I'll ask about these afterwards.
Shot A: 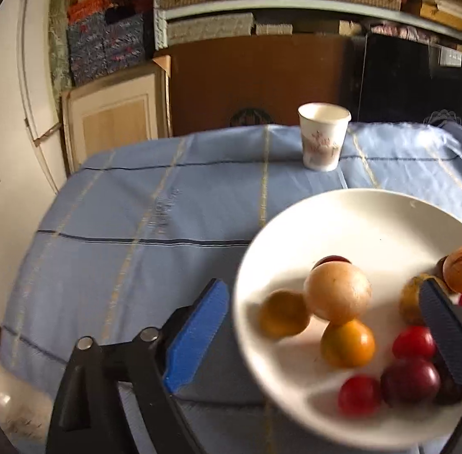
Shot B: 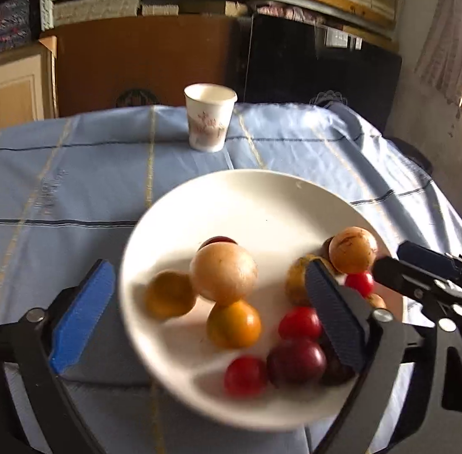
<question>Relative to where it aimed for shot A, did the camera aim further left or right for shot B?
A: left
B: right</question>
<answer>B</answer>
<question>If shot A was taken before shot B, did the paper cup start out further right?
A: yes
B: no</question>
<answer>A</answer>
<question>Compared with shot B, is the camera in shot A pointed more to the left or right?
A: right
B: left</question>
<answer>B</answer>
